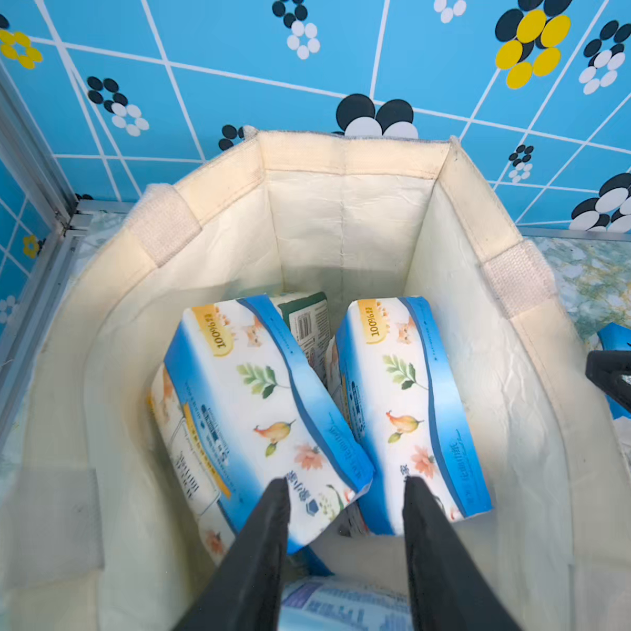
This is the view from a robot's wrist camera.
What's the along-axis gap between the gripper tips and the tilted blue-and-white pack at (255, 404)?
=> 8.6 cm
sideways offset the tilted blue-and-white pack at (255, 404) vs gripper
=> left by 4.6 cm
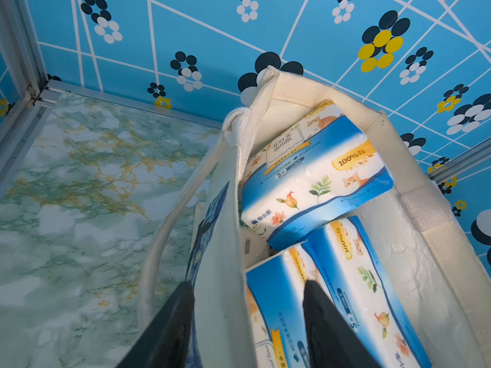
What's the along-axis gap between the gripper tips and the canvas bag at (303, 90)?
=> 18.2 cm
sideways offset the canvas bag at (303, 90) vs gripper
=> right by 6.1 cm
